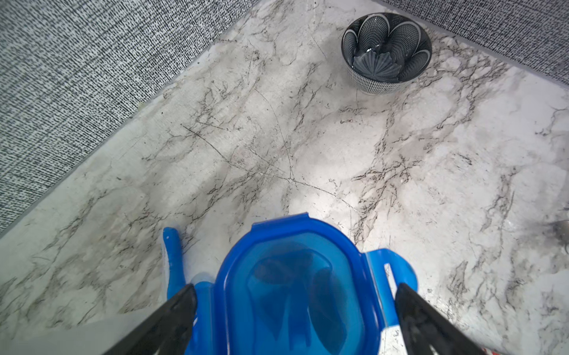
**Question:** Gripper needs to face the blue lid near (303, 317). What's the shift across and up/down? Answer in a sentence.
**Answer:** The offset is 0.6 cm right and 2.0 cm down.

